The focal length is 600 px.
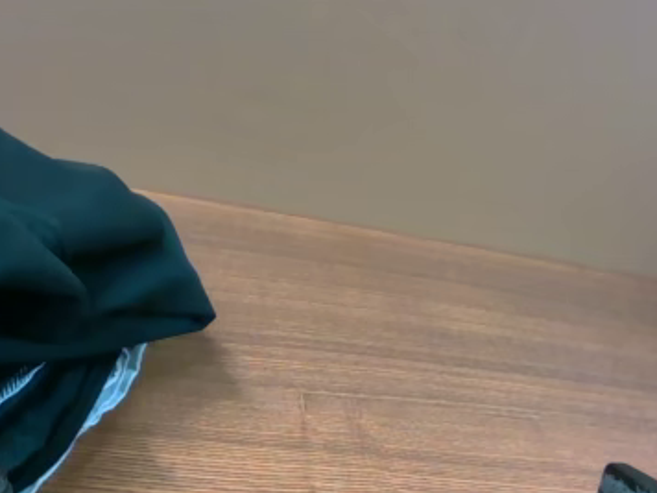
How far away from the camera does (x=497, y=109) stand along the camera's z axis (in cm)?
60.2

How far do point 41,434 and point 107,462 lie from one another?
6.4cm

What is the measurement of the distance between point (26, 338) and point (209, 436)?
0.126 m

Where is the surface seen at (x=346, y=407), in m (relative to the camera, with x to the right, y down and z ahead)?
(0.011, 0.103, 0.380)

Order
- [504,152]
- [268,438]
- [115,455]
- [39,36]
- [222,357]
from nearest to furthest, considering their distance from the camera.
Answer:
[115,455]
[268,438]
[222,357]
[39,36]
[504,152]

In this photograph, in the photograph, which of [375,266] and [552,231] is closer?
[375,266]

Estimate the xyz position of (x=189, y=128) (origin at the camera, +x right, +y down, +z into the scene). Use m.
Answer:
(-0.133, -0.112, 0.575)

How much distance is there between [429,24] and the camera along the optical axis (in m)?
0.555

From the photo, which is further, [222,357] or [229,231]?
[229,231]

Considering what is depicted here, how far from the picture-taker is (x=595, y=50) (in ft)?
1.914

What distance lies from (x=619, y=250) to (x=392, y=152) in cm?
30.3

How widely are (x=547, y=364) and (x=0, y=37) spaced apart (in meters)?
0.540

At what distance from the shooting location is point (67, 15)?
51.6 cm

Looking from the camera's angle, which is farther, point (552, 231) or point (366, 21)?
point (552, 231)

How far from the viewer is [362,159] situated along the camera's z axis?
0.611 meters

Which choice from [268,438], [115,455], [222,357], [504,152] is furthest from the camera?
[504,152]

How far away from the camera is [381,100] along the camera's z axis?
0.583 meters

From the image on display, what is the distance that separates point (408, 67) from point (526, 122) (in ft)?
0.450

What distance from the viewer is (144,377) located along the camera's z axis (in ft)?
1.174

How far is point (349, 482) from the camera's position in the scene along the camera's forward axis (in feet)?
1.067

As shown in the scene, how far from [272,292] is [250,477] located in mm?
192

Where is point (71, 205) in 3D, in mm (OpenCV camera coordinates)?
(-122, -19, 280)

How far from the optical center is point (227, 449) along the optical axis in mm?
324
